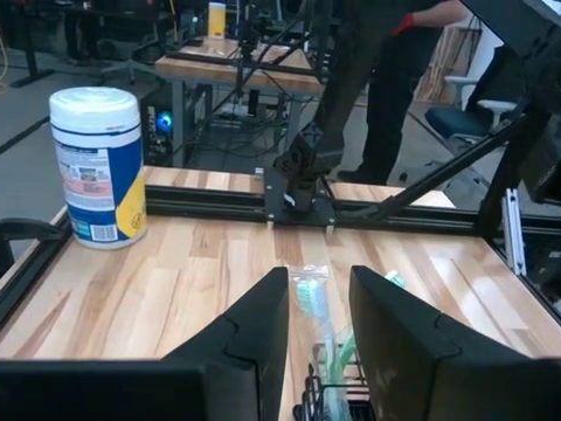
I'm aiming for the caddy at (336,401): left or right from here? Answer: right
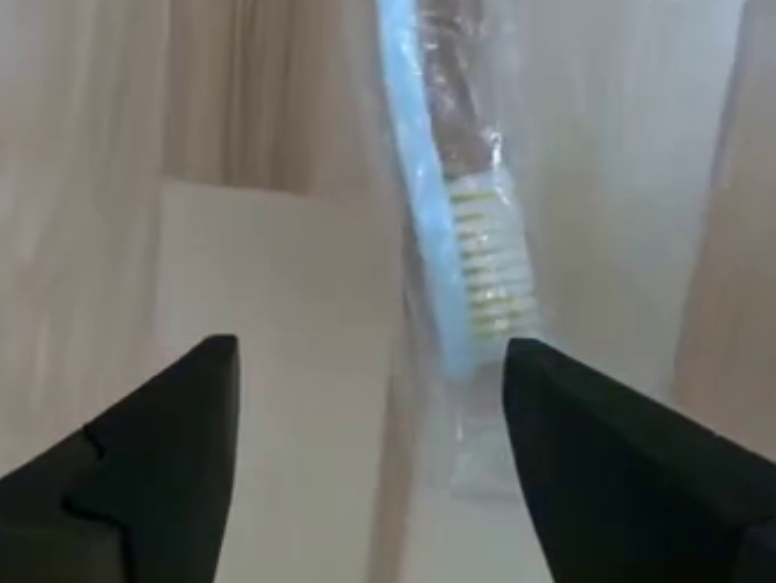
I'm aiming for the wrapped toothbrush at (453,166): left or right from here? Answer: right
